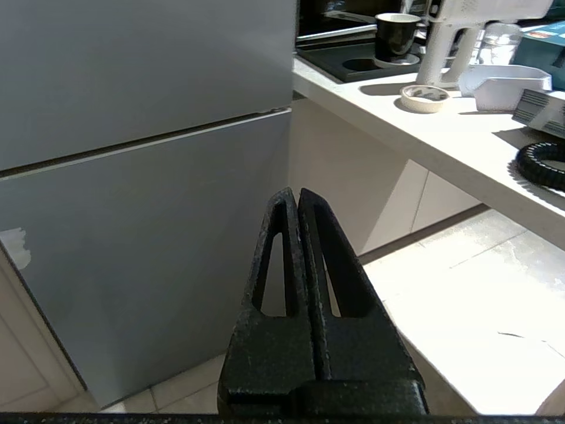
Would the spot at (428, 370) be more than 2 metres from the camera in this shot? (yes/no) no
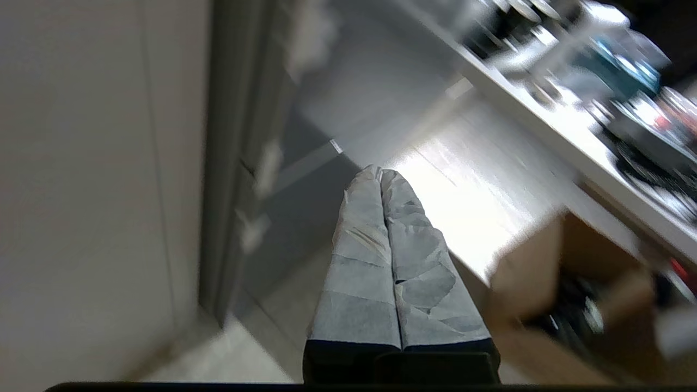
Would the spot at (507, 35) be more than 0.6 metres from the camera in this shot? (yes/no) yes
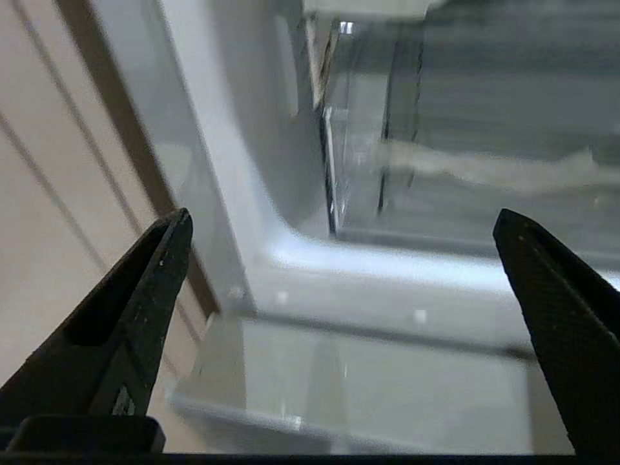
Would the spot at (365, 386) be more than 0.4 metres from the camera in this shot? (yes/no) no
